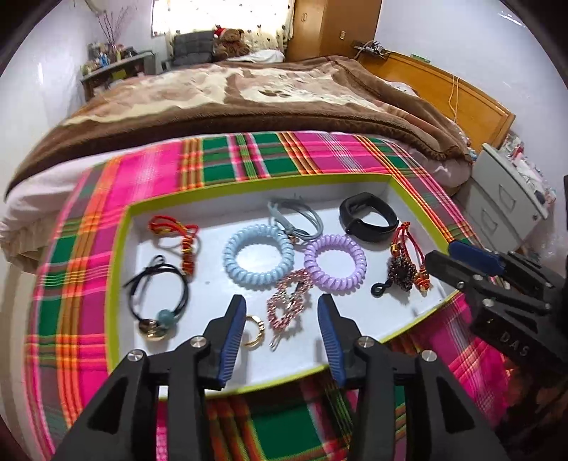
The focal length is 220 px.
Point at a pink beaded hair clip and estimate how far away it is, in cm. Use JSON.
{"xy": [293, 301], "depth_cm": 15.2}
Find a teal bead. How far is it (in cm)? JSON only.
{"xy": [166, 319], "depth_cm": 12.3}
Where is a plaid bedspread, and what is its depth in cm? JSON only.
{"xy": [306, 425], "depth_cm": 10.3}
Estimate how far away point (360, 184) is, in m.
0.220
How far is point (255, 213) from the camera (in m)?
0.200
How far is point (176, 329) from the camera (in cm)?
13.0
